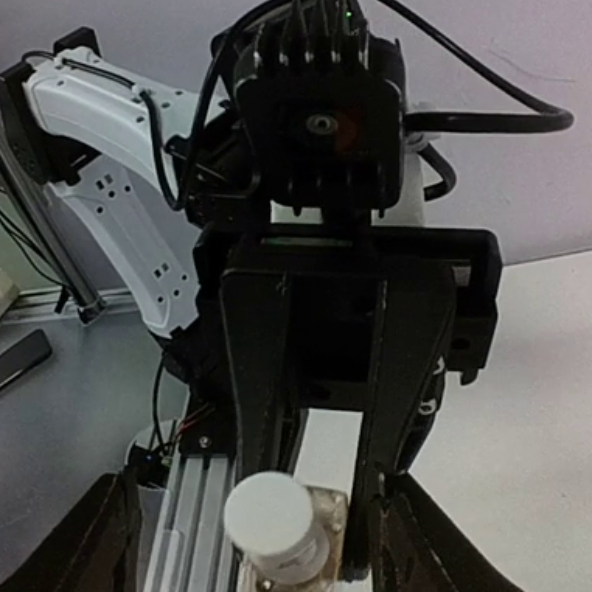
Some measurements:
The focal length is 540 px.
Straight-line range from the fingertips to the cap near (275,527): 14mm.
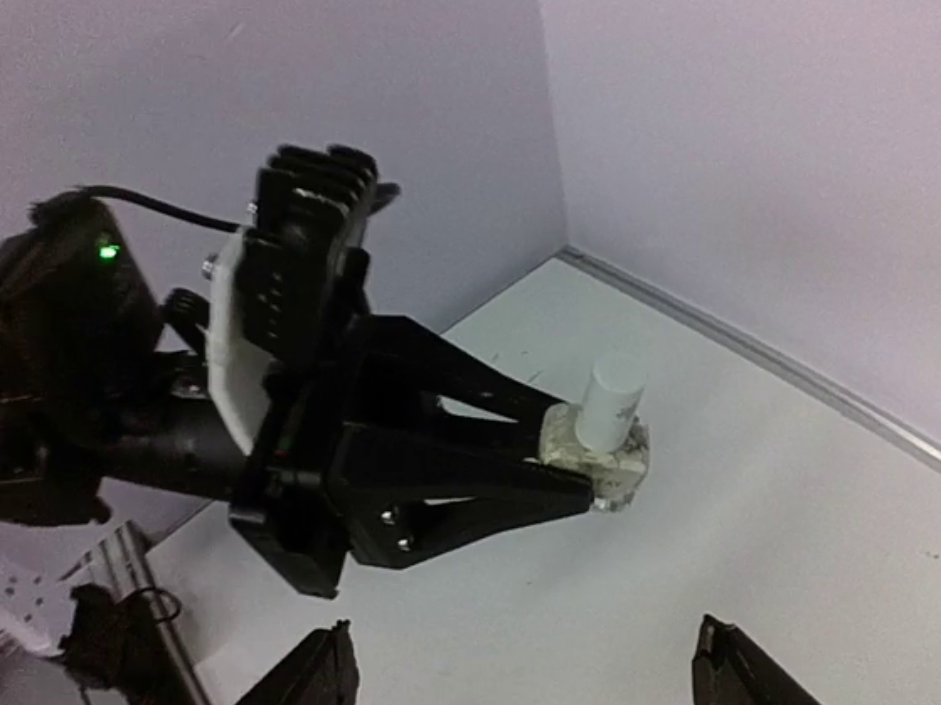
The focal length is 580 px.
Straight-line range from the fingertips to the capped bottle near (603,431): 84mm.
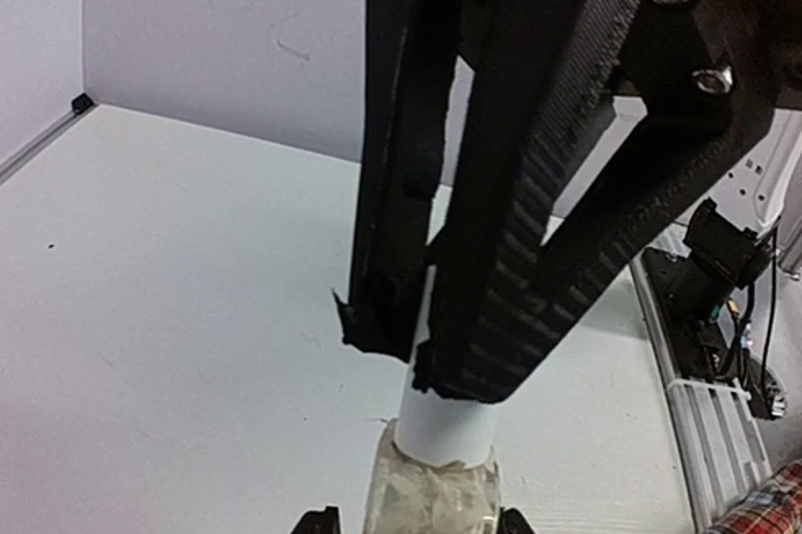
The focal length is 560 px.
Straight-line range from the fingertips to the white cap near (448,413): 31mm.
